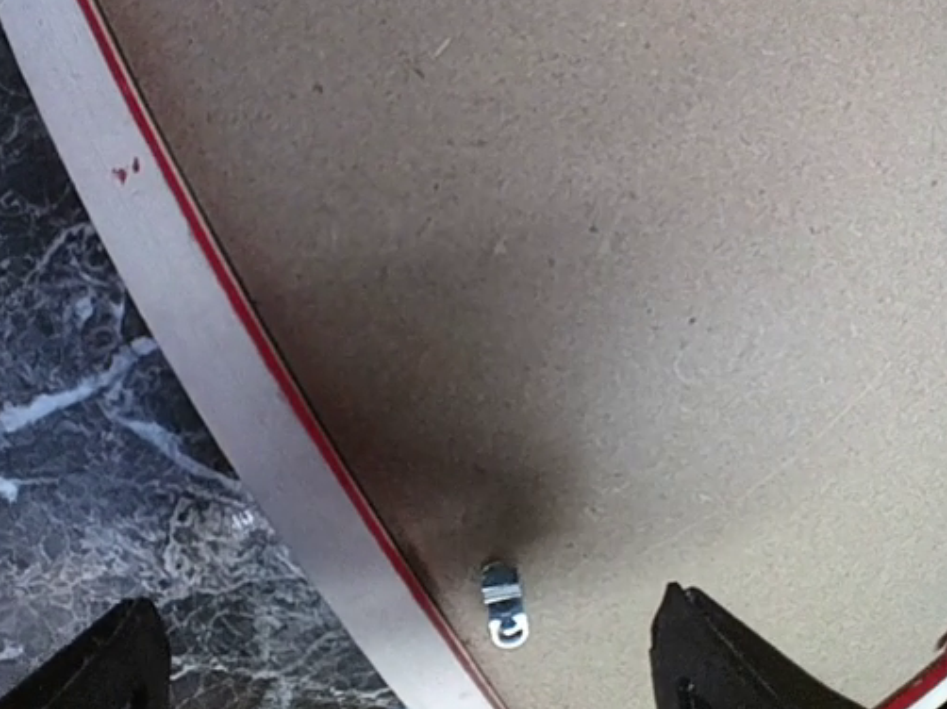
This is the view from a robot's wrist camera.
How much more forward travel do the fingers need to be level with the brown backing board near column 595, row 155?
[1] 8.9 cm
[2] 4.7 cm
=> [2] 4.7 cm
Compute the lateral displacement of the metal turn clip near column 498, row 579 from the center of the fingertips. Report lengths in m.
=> Right 0.018 m
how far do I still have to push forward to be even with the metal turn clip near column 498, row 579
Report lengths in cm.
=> 2.5 cm
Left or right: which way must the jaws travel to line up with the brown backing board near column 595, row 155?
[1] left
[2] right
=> [2] right
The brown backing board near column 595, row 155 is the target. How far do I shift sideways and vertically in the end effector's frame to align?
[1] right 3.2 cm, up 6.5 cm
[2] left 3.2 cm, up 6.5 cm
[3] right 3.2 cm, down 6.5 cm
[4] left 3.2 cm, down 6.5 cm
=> [1] right 3.2 cm, up 6.5 cm
